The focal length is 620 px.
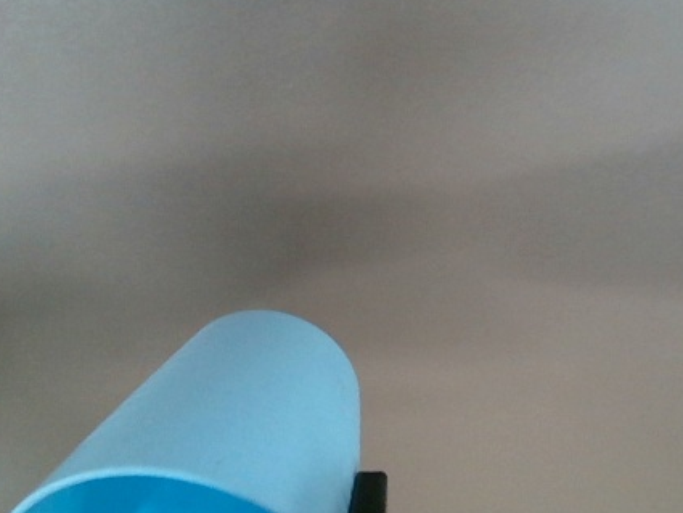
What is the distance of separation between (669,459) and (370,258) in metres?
0.208

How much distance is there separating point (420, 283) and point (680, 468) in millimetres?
191

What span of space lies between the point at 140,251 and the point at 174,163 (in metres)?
0.059

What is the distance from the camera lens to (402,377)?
1.133ft

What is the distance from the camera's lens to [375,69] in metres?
0.261

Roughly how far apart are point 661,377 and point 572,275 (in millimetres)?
79

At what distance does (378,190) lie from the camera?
0.289m

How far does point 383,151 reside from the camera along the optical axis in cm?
27.9

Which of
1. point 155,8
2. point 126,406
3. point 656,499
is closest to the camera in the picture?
point 126,406

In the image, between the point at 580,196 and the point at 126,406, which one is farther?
the point at 580,196

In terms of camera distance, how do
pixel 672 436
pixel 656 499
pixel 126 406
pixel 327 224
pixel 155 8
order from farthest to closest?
1. pixel 656 499
2. pixel 672 436
3. pixel 327 224
4. pixel 155 8
5. pixel 126 406

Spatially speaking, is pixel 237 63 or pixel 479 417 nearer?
pixel 237 63

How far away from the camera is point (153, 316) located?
14.22 inches

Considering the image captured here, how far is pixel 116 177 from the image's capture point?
0.317 metres

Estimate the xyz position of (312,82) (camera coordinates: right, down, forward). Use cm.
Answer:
(-1.2, -7.4, 27.0)

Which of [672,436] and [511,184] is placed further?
[672,436]

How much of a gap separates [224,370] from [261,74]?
0.529 feet

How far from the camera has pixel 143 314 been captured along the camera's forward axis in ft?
1.187

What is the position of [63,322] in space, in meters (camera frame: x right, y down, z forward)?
(-0.163, 0.039, 0.379)

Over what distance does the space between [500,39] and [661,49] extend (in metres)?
0.061

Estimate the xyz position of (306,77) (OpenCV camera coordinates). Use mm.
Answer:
(-15, -76, 269)

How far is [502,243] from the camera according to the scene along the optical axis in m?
0.289

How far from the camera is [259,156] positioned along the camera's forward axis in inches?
11.57
